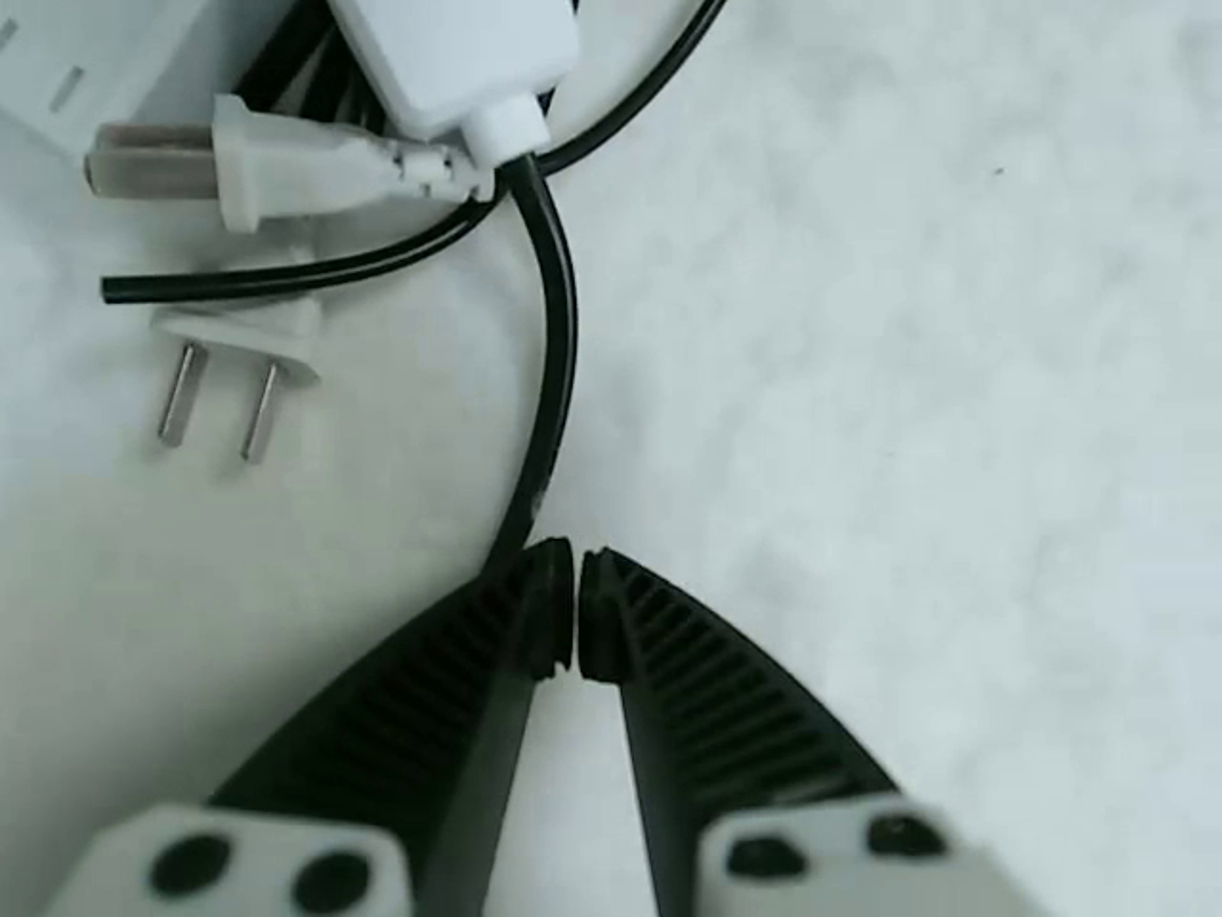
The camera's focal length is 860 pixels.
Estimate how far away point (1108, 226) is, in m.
0.142
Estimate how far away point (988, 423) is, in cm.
14.0
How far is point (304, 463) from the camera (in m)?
0.138
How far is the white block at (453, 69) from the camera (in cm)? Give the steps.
Real size: about 2.7 cm
Edge pixels: (363, 69), (569, 69)
Apparent size = 569 - 363 = 206 px
Depth = focal length * real size / apparent size = 860 * 2.7 / 206 = 11.3 cm
